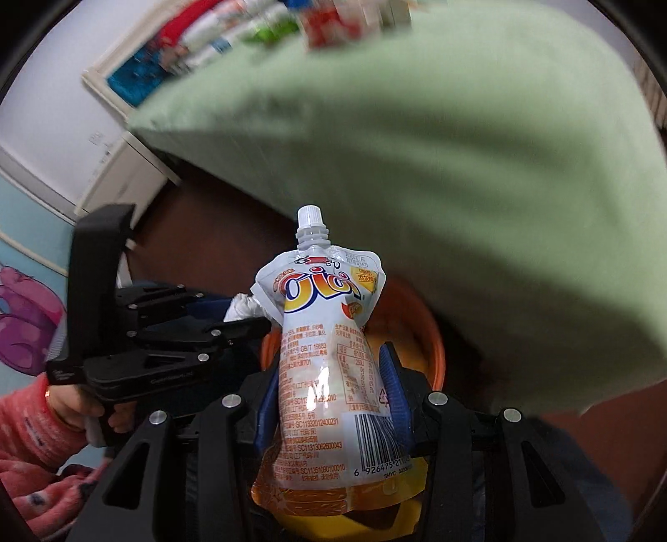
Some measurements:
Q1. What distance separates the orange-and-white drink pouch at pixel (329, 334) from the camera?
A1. 9.6 centimetres

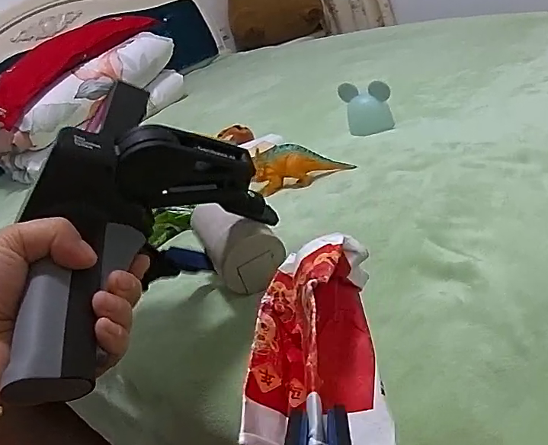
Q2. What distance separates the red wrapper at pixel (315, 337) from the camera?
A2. 12.9 centimetres

